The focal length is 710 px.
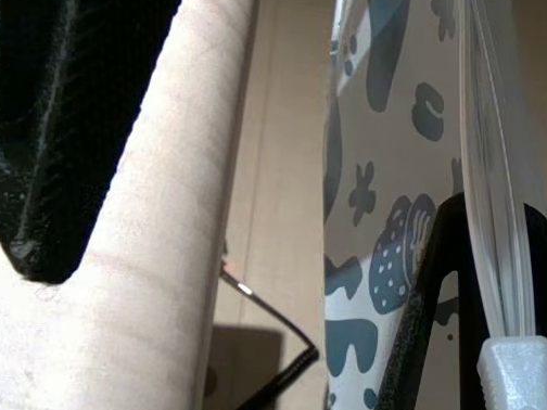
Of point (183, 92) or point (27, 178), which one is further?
point (183, 92)

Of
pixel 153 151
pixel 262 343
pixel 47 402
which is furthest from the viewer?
pixel 262 343

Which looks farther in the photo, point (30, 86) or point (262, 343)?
point (262, 343)

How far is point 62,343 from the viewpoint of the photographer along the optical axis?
232 mm

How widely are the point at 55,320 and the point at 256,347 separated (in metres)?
0.82

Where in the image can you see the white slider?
(520,399)

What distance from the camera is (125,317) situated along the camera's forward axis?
0.791 feet

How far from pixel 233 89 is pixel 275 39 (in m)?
1.11

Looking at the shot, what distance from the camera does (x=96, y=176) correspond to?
7.2cm

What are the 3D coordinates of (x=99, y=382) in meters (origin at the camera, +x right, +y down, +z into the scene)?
(-0.051, 0.055, 0.229)

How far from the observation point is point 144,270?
25.1cm

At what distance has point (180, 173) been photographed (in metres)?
0.28

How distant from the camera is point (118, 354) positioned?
0.23 metres

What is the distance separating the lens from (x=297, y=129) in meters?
1.29

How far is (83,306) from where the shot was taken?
0.24 metres

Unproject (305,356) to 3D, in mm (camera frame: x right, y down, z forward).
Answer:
(49, 221, 1029)

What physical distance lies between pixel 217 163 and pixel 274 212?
2.948 ft

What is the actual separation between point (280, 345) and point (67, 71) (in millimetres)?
997
